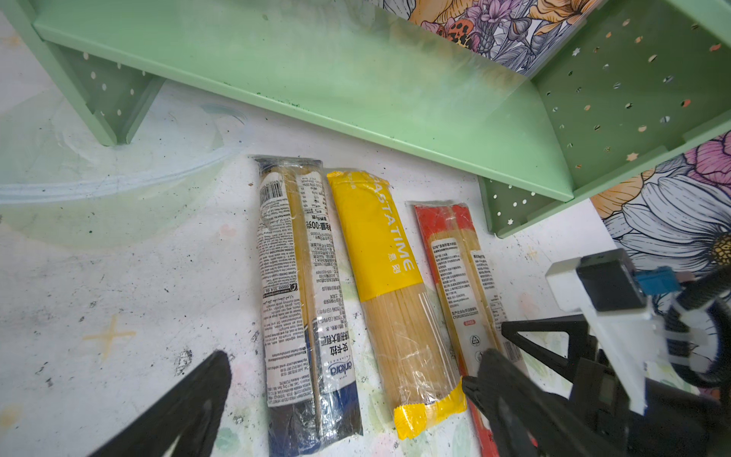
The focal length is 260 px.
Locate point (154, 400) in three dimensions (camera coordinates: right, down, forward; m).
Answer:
(-0.160, 0.134, 0.203)

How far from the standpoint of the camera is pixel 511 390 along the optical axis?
82mm

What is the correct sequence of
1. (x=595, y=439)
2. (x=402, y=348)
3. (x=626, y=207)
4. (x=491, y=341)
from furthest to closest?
(x=626, y=207)
(x=491, y=341)
(x=402, y=348)
(x=595, y=439)

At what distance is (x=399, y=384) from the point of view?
24.8 cm

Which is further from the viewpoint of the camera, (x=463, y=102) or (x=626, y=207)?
(x=626, y=207)

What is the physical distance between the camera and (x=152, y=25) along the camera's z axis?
191 mm

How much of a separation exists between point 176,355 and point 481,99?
0.400m

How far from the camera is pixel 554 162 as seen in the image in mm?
308

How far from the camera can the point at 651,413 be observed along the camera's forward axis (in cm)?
16.7

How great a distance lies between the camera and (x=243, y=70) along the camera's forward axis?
0.202 meters

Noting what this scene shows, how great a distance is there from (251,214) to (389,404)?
23.4 cm

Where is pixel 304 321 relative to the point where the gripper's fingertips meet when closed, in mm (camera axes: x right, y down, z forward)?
(-47, 35, 140)

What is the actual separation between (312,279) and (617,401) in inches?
9.26

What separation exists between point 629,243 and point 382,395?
2.093 ft

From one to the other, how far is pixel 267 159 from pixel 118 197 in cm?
14.5

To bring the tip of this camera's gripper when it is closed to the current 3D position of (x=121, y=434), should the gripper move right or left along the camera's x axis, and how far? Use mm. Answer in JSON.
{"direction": "left", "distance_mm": 54}

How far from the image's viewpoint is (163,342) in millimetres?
219

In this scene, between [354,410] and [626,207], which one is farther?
[626,207]

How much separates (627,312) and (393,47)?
297 mm

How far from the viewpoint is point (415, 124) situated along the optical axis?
24.7 centimetres

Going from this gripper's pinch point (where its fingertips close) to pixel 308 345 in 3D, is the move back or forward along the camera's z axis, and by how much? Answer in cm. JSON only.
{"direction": "forward", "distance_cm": 13.2}

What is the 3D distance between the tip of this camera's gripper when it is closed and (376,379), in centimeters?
20.1

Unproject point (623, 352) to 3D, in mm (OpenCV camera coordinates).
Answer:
(180, 83, 172)

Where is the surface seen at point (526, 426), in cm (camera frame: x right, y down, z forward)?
(5.1, 5.8, 7.7)

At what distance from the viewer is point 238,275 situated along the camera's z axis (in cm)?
25.9

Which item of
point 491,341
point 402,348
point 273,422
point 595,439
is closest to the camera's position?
point 595,439

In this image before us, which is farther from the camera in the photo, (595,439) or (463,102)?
(463,102)
